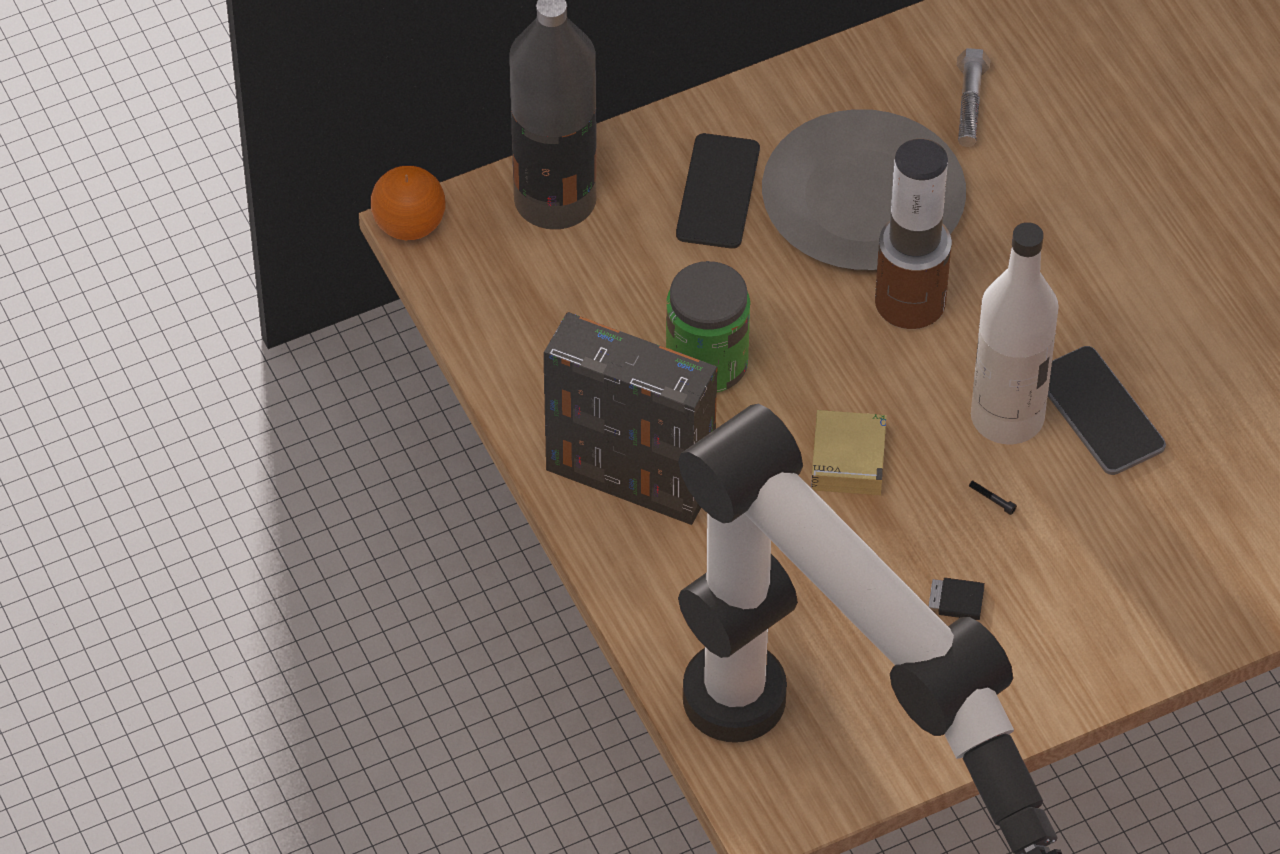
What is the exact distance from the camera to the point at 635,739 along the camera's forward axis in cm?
534.7

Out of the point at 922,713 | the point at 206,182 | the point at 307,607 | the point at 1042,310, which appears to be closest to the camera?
the point at 922,713

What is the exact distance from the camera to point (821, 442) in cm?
478.5

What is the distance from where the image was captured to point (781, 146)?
5.02 m

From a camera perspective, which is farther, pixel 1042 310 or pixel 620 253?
pixel 620 253

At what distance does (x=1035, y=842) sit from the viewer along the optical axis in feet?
14.03

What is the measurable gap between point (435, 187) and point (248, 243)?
864 millimetres

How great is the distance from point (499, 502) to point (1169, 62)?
0.98m

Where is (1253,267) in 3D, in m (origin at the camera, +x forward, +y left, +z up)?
(4.951, -0.643, 0.167)

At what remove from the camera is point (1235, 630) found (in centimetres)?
468.9

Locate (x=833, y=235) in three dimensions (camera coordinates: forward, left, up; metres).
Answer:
(4.968, -0.204, 0.201)

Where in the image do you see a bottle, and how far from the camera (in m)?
[1015, 345], 4.681 m

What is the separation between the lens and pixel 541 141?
15.944 feet

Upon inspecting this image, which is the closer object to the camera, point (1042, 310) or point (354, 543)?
point (1042, 310)

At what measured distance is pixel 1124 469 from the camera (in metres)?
4.80

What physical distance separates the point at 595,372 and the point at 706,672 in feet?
1.03

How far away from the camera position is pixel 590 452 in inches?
186.45

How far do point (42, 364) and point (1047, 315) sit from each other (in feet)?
4.88
